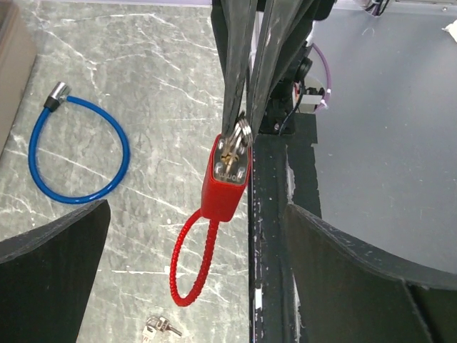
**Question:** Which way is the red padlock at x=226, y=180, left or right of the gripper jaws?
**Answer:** Easy: right.

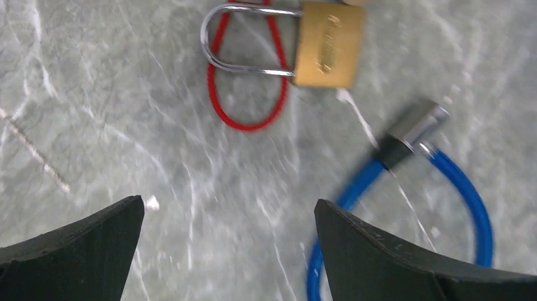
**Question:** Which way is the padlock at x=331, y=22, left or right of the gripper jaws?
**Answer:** Easy: right.

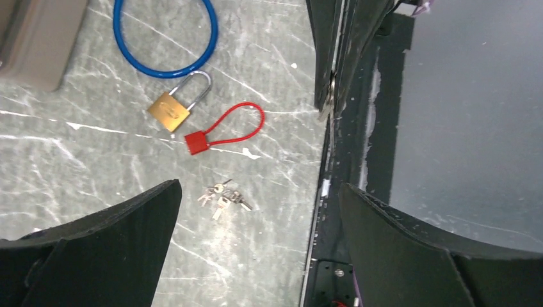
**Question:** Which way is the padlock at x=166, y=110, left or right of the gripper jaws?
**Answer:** Easy: left.

